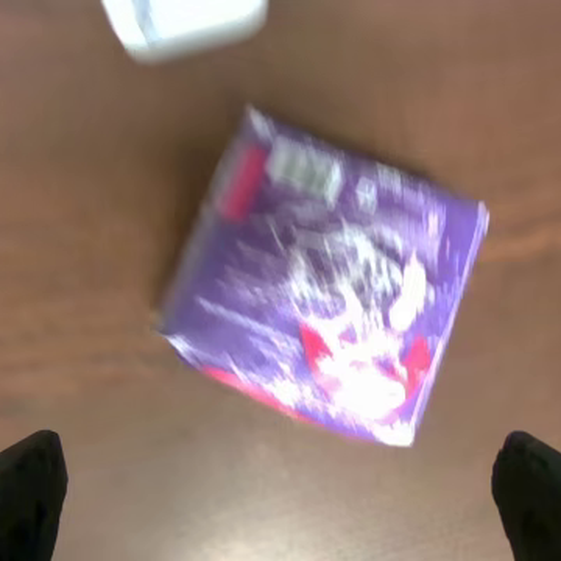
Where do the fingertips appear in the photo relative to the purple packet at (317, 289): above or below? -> below
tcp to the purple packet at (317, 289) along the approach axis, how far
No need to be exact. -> 13 centimetres
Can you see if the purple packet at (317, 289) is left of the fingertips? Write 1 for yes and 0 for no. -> 0
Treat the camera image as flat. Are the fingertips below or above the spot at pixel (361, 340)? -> below
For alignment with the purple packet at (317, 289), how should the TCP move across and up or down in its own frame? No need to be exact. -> right: 2 centimetres, then down: 3 centimetres
